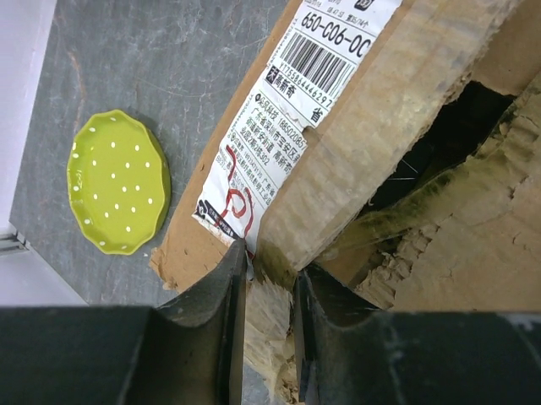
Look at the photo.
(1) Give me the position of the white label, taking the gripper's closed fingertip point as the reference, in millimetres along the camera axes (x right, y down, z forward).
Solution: (21, -76, -38)
